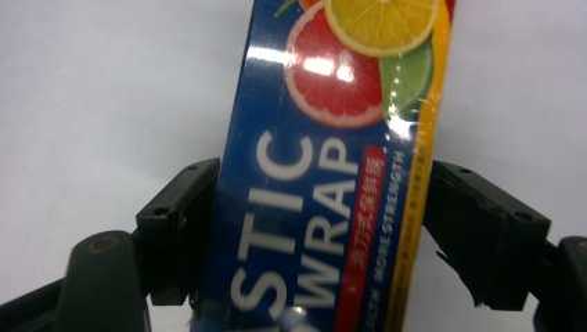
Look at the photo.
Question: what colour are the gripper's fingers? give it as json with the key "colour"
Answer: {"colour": "black"}

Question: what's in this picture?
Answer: a box of plastic wrap with citrus fruit printed on it sits between the two black fingers of a gripper, over a plain whitish surface.

Question: Depth estimate for the plastic wrap box seen at (332, 180), please.
Answer: 76 mm

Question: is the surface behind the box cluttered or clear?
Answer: clear, nothing else on it

